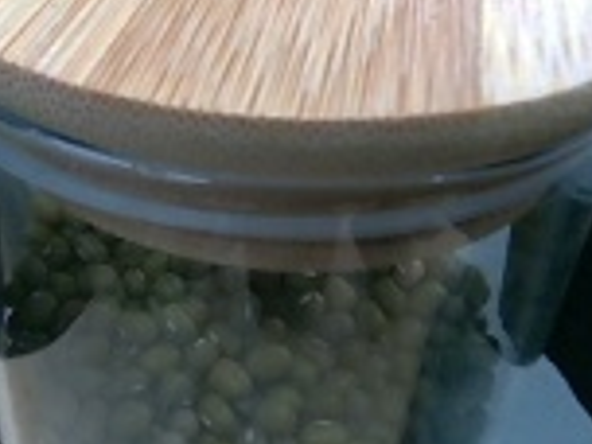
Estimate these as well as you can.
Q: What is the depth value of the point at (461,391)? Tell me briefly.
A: Roughly 7.2 cm.
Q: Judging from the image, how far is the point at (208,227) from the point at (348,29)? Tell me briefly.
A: Roughly 1.7 cm in a straight line.
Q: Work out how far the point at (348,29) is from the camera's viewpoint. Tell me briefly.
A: Somewhere near 6.0 cm.
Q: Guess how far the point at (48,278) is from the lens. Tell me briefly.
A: Depth: 6.4 cm.
